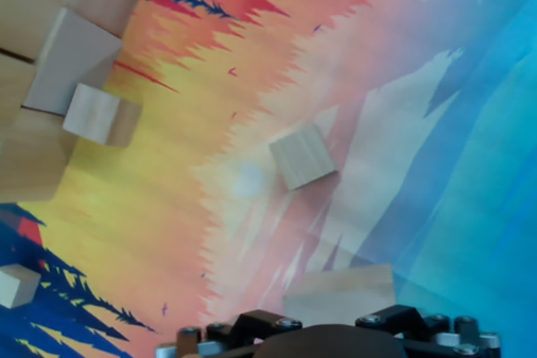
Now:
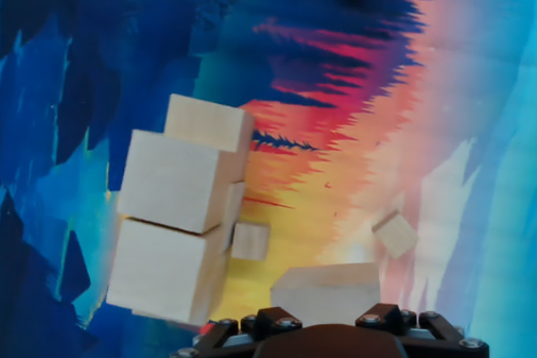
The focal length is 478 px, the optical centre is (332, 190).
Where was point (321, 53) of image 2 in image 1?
out of view
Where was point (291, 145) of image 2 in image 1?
[196, 2]
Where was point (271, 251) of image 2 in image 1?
[133, 144]
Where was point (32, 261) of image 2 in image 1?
out of view
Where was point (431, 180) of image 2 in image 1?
[380, 98]
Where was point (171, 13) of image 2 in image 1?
out of view
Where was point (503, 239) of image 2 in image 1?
[464, 211]
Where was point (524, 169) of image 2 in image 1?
[521, 115]
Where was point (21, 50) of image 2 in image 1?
out of view
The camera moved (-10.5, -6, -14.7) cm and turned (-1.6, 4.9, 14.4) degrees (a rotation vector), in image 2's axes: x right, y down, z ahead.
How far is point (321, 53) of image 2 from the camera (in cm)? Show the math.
Same point in image 1: out of view, so can't triangulate
Depth ≈ 44.2 cm
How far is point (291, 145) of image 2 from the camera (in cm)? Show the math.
Same point in image 1: (196, 2)
Lens distortion: small
With the camera's turn undone = (196, 2) rotated by (1.6, -4.9, -14.4) degrees = (103, 27)
Parallax in x = 103 − 291 = -188 px
Pixels from centre = 103 − 332 = -229 px
Depth = (focal length × move right − pixels from centre × move ahead) ÷ parallax = (478 × (-10.5) − (-229) × (-14.7)) ÷ (-188) = (-5019 − 3366.3) ÷ (-188) = -8385.3 ÷ (-188) = 44.6 cm
